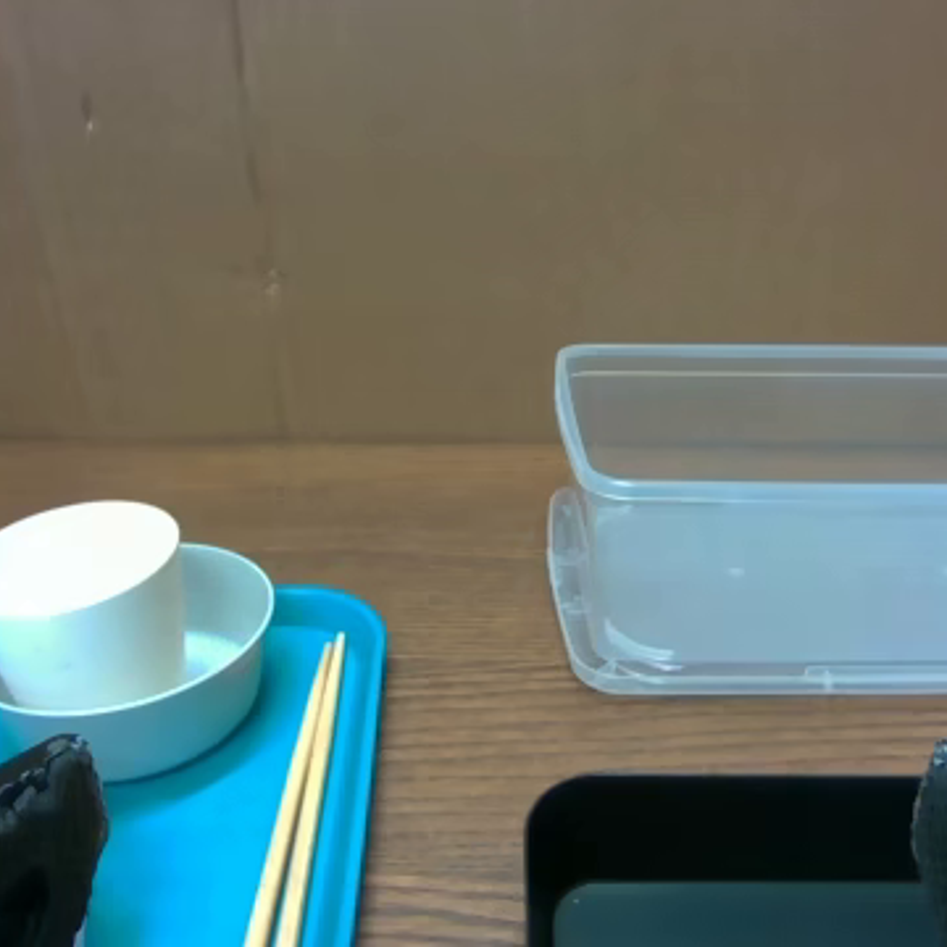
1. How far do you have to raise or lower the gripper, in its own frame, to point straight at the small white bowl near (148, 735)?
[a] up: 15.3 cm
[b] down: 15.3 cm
[b]
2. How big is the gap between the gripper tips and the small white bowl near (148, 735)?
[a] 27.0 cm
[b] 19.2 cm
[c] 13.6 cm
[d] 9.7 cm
[a]
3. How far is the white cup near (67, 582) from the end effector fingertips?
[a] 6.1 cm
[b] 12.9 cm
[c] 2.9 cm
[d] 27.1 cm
[d]
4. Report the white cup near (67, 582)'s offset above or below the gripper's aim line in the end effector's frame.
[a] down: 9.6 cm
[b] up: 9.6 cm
[a]
